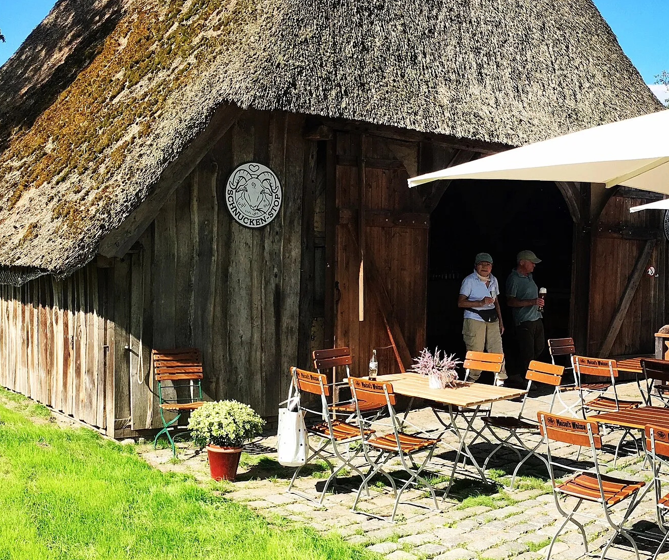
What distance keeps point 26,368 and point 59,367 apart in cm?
104

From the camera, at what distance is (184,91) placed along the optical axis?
296 inches

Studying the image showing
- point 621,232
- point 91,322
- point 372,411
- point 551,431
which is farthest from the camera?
point 621,232

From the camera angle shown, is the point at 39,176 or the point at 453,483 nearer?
the point at 453,483

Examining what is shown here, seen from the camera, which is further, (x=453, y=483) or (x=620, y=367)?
(x=620, y=367)

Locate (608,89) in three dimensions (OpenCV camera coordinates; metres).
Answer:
(3.78, -2.65, 11.27)

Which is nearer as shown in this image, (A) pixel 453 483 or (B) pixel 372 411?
(A) pixel 453 483

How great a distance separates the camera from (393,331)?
9.19m

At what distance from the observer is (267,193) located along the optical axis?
8117 mm

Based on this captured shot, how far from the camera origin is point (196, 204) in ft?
25.2

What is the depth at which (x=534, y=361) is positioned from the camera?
7.31m

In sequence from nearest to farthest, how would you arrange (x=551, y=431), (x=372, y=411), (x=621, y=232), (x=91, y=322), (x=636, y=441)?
(x=551, y=431) → (x=636, y=441) → (x=91, y=322) → (x=372, y=411) → (x=621, y=232)

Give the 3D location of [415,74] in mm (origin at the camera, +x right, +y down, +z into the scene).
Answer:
(869, -2220, 8619)

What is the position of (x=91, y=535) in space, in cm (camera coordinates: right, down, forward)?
(-150, 157, 495)

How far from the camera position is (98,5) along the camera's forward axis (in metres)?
12.7

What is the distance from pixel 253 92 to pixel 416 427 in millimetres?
3726

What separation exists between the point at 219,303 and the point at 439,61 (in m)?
3.71

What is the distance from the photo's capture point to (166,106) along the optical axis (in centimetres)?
754

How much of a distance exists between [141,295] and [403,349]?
3230 mm

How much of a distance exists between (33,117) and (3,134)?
2.96 feet

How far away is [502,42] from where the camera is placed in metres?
10.0

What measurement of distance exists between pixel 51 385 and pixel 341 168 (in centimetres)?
389

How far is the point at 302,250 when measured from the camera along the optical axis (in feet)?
27.7
